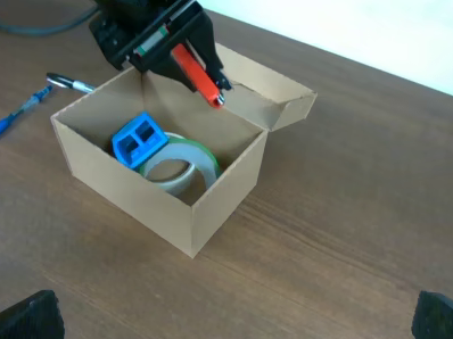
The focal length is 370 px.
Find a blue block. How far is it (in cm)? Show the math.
Location: (139, 139)
Opposite edges: (117, 158), (157, 124)
Apparent span = sqrt((157 - 117)^2 + (158 - 124)^2) = 52 px
True span ≈ 5.6 cm
Depth = focal length * true span / apparent span = 370 * 5.6 / 52 = 39.8 cm
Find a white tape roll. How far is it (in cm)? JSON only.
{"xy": [184, 150], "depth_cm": 42.2}
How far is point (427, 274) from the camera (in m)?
0.43
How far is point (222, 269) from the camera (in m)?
0.41
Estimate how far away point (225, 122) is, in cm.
44.6
